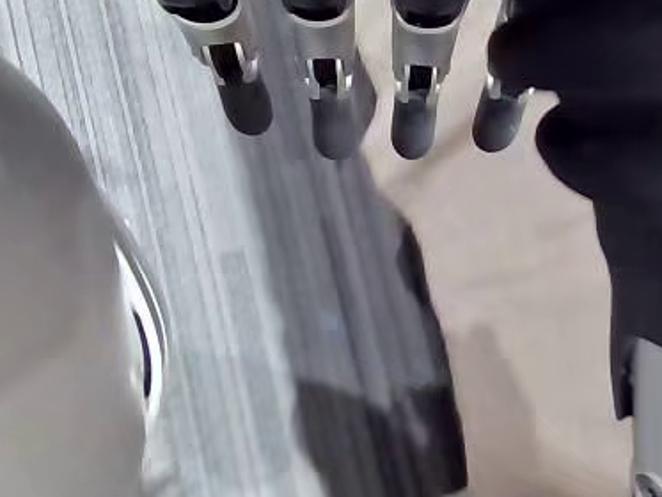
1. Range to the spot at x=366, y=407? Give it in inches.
24.9 in
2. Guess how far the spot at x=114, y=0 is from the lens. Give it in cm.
64.0 cm
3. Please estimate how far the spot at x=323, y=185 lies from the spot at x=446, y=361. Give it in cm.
26.6 cm
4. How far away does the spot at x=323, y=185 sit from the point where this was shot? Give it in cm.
66.7 cm
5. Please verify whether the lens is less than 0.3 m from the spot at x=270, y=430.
nope
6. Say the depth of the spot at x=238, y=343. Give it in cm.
61.2 cm
